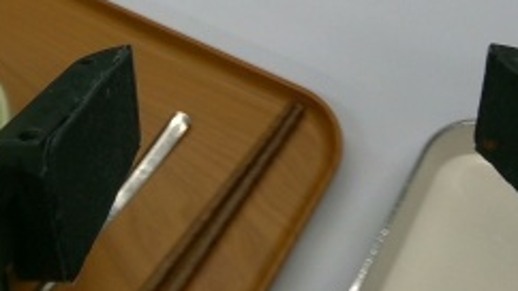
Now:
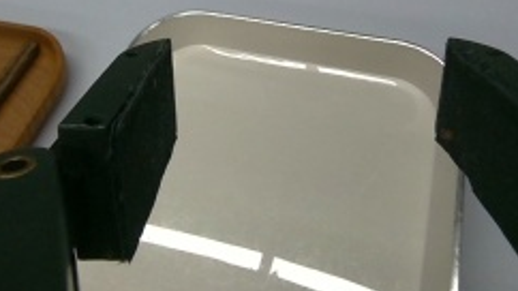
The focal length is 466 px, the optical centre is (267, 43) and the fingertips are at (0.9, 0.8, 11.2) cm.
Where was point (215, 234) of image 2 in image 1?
out of view
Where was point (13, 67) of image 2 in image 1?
[281, 128]
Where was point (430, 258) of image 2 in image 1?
out of view
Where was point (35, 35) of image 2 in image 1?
[304, 97]
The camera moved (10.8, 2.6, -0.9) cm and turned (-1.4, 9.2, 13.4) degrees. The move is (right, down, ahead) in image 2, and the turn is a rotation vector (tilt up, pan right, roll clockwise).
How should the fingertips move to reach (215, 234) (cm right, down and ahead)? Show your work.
Match in image 1: out of view, so can't triangulate
Depth ≈ 17.6 cm
Right of the camera = (x - centre x) * depth / focal length = (215 - 267) * 17.6 / 466 = -2.0 cm
Down from the camera = (y - centre y) * depth / focal length = (234 - 43) * 17.6 / 466 = 7.2 cm
Offset = (right, down, depth) - fingertips = (-2.0, 7.2, 17.6) - (0.9, 0.8, 11.2) = (-2.9, 6.4, 6.4) cm
If I closed now, would that point be between the fingertips? no
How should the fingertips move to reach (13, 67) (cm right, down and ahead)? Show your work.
Match in image 1: (281, 128)
Lens distortion: small
With the camera's turn undone = (281, 128) rotated by (1.4, -9.2, -13.4) degrees = (225, 120)
Shift in x = 225 - 13 = 212 px
Pixels from centre = 225 - 267 = -42 px
Depth = (focal length * move right - pixels from centre * move ahead) / shift = (466 * 10.8 - (-42) * (-0.9)) / 212 = (5032.8 - 37.8) / 212 = 4995 / 212 = 23.6 cm
Right of the camera = (x - centre x) * depth / focal length = (13 - 267) * 23.6 / 466 = -12.9 cm
Down from the camera = (y - centre y) * depth / focal length = (67 - 43) * 23.6 / 466 = 1.2 cm
Offset = (right, down, depth) - fingertips = (-12.9, 1.2, 23.6) - (0.9, 0.8, 11.2) = (-13.8, 0.4, 12.4) cm
If I closed now, would that point be between the fingertips? no
